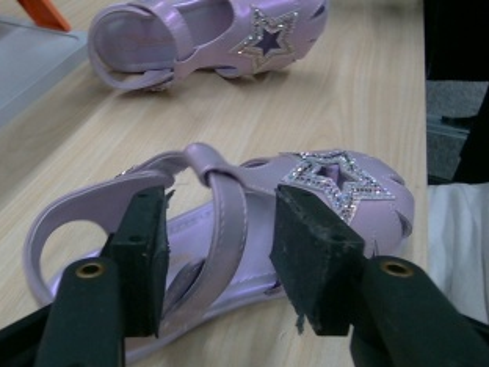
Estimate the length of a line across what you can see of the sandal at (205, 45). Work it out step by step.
Physical size ≈ 16.2 cm
Endpoints: (90, 45), (312, 45)
Size in pixels = 312 − 90 = 222 px
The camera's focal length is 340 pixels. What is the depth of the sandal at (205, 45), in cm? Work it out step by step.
Distance = focal length × physical size ÷ size in pixels = 340 × 16.2 ÷ 222 = 24.8 cm
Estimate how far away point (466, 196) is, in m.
0.305
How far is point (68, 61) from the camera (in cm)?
29.5
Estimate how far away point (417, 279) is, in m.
0.064
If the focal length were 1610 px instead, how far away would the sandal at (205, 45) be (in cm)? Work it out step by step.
Distance = focal length × physical size ÷ size in pixels = 1610 × 16.2 ÷ 222 = 117.5 cm
